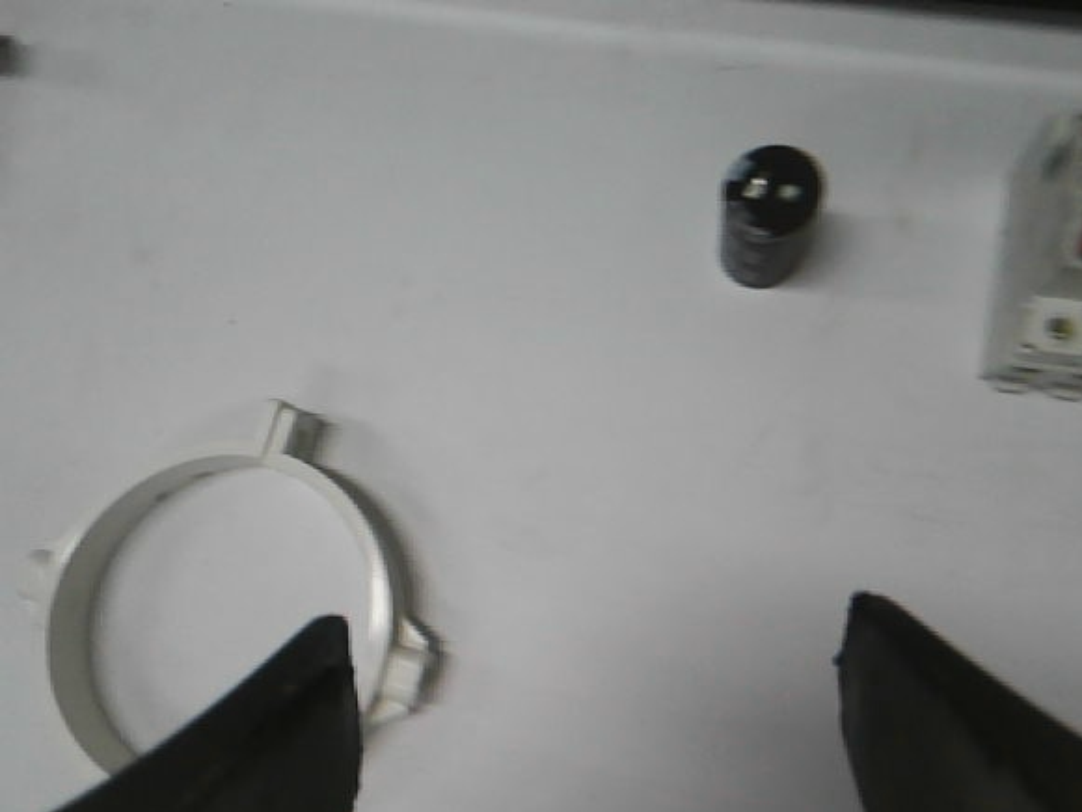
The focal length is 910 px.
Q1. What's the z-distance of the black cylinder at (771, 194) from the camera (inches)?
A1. 10.8

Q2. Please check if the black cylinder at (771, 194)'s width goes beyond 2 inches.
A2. No

